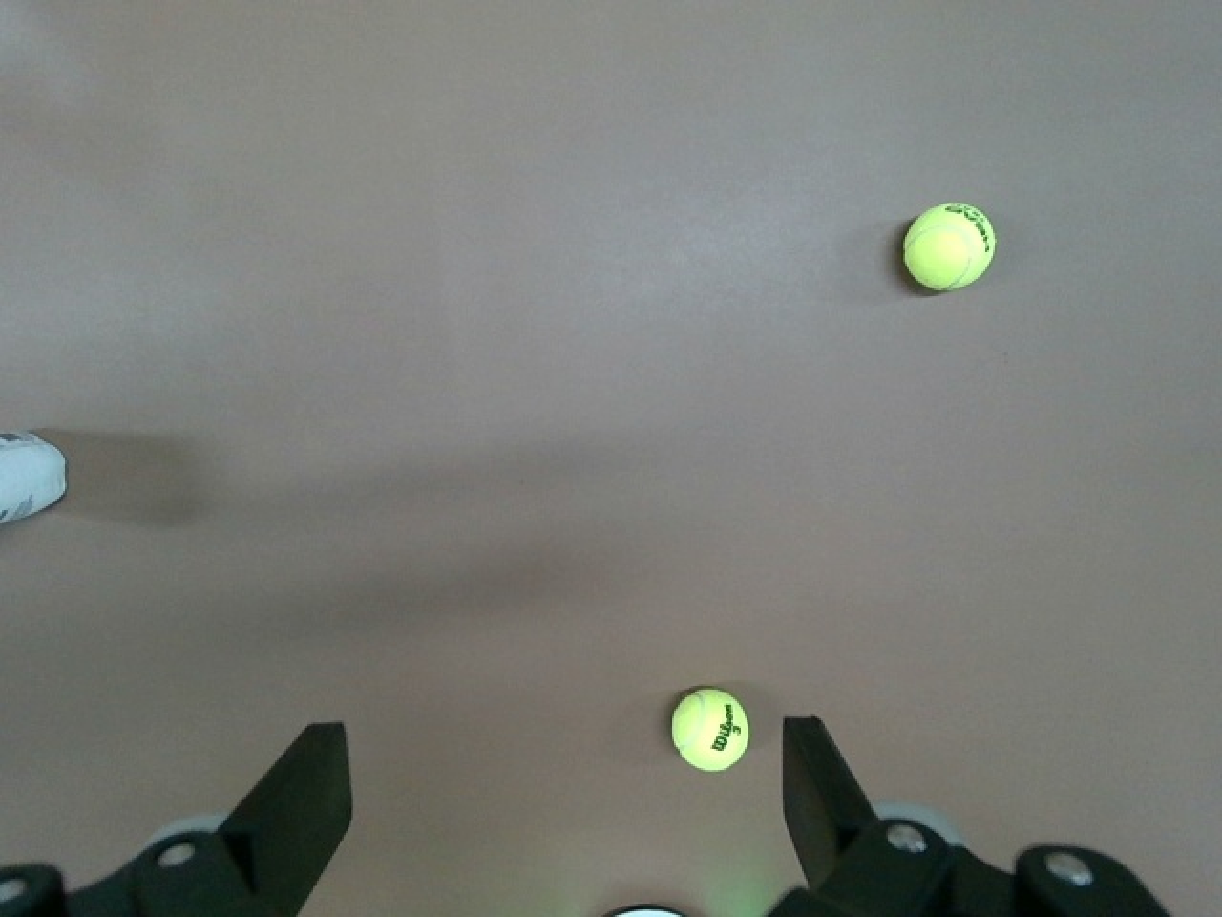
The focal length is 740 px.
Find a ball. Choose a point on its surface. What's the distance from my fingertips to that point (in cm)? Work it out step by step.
Where the fingertips would meet: at (567, 730), depth: about 16.4 cm
Ball: at (951, 239), depth: about 56.9 cm
Forward = object depth - fingertip depth = 56.9 - 16.4 = 40.5 cm
Right of the fingertips: about 27.1 cm
Down from the fingertips: about -23.2 cm
Straight-line distance = sqrt(forward^2 + right^2 + down^2) = sqrt(40.5^2 + 27.1^2 + (-23.2)^2) = 54.0 cm
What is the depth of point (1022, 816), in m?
0.715
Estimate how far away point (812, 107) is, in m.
0.598
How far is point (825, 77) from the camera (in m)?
0.594
